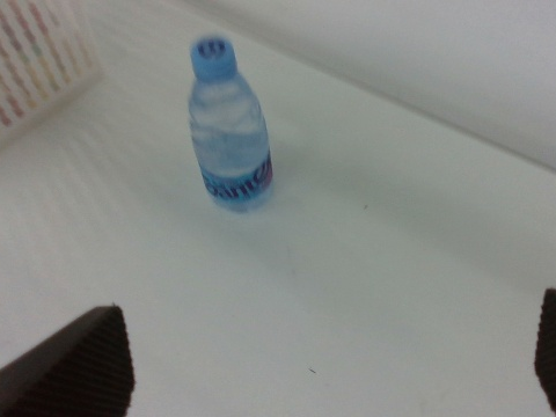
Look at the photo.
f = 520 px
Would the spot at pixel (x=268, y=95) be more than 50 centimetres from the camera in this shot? yes
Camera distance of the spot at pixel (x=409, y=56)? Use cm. Close to 59.2 centimetres.
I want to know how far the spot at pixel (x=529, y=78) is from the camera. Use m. Around 0.522 metres.
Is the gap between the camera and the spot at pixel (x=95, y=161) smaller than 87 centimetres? yes
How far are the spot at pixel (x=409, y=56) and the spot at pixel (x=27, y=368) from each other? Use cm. I get 57.0 centimetres.
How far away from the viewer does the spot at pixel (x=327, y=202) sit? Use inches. Maybe 20.4 inches.
